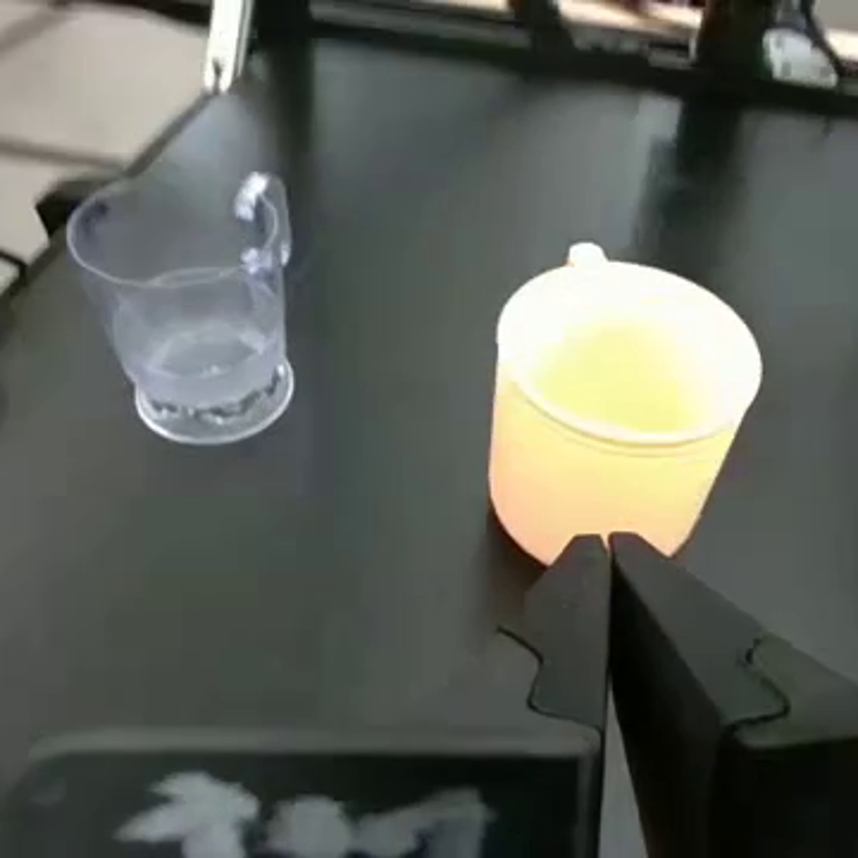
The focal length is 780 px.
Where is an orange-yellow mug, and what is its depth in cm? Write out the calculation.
Location: (628, 349)
Endpoints: (534, 554), (667, 272)
Apparent size = √((667 − 534)² + (554 − 272)²) = 312 px
Physical size ≈ 11.2 cm
Depth = focal length × physical size / apparent size = 780 × 11.2 / 312 = 28.0 cm
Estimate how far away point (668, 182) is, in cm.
49.7
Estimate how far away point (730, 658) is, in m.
0.069
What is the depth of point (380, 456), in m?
0.327
